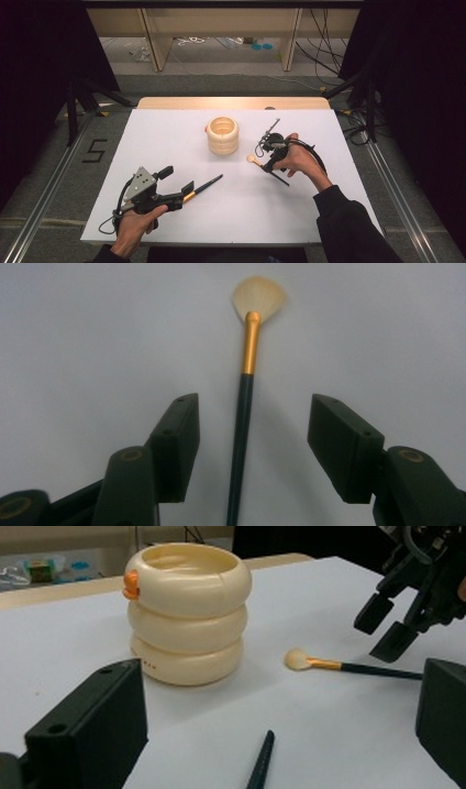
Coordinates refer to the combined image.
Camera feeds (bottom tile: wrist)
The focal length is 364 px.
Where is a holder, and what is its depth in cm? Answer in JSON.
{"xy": [187, 610], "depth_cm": 26.8}
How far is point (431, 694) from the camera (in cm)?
9.3
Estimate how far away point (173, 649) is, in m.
0.288
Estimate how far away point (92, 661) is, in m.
0.332
